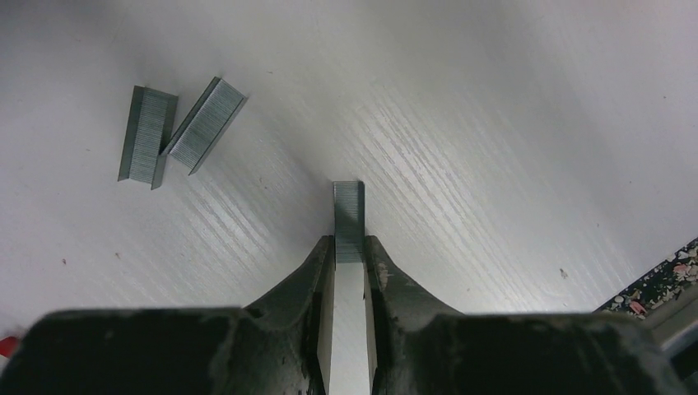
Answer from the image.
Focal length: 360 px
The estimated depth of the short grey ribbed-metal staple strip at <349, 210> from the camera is 0.149 m.
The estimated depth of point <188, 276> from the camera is 0.149 m.
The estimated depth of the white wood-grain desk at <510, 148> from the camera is 0.151 m.
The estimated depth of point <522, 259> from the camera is 0.164 m.
